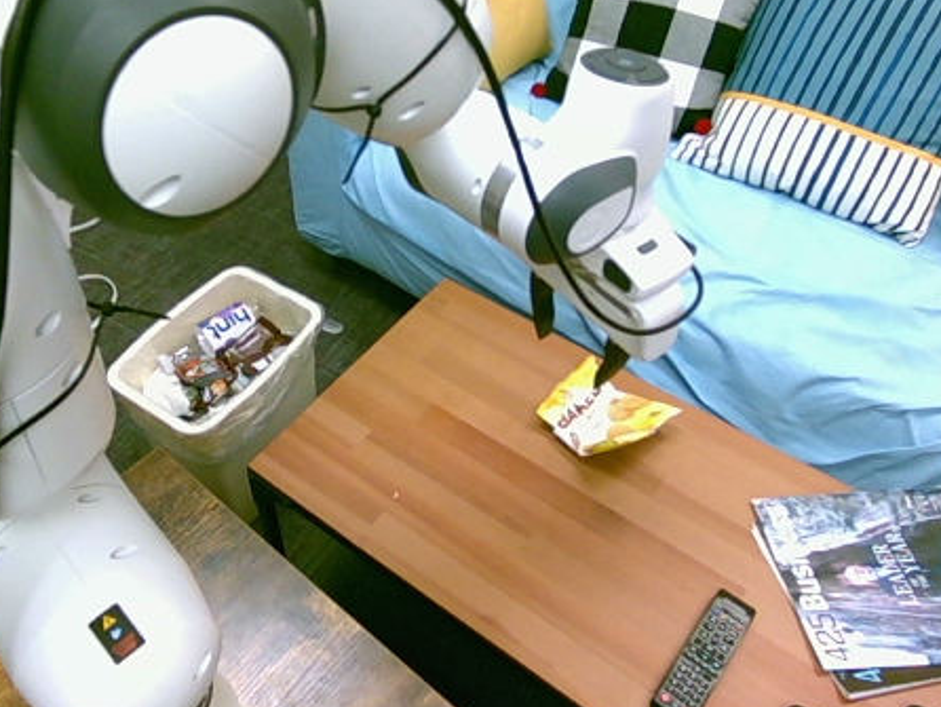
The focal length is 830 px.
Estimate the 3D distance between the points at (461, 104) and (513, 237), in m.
0.194
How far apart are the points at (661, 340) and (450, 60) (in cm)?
40.9
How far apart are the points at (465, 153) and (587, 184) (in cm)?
9.9
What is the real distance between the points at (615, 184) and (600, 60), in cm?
9.8
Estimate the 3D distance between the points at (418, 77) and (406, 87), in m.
0.008
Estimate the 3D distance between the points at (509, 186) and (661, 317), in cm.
20.2
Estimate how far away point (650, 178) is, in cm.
66.4
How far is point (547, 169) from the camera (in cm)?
59.9
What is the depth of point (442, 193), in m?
0.673
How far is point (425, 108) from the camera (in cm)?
43.3
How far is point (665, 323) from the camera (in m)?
0.719
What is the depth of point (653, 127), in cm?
62.6
